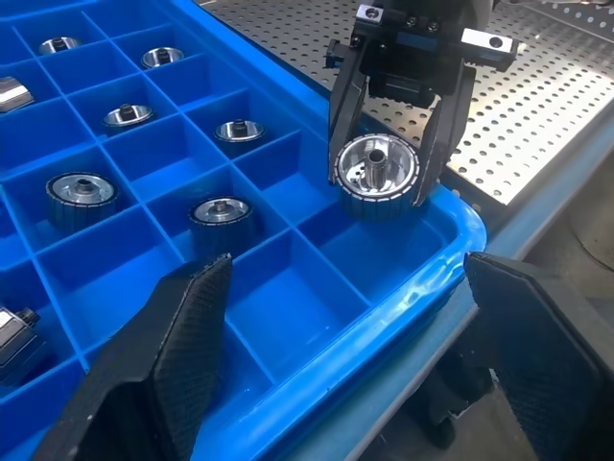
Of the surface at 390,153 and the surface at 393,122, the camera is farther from the surface at 393,122.
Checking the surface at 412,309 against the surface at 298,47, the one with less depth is the surface at 412,309.
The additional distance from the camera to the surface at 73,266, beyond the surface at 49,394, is 4.0 cm.
